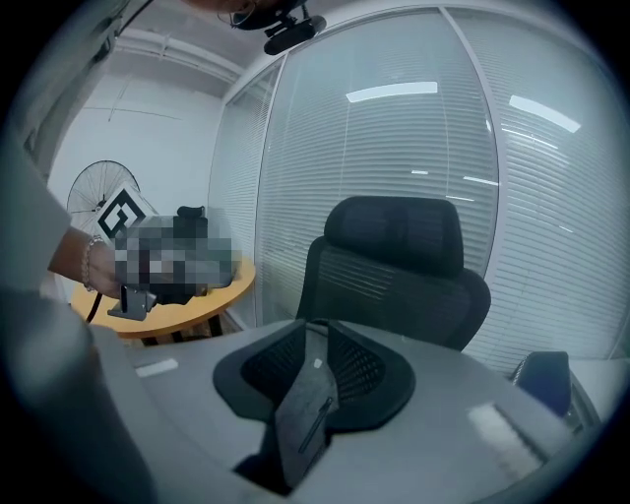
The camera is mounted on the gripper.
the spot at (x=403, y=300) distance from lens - 34.1 centimetres.
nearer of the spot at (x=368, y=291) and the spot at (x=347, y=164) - The spot at (x=368, y=291).
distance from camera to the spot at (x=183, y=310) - 34.8 centimetres.
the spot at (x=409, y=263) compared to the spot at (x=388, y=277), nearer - The spot at (x=409, y=263).
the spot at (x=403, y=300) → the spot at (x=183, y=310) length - 63.4 centimetres.
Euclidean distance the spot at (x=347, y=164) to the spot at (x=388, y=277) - 42.6 centimetres.
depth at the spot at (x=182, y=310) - 34.7 centimetres.
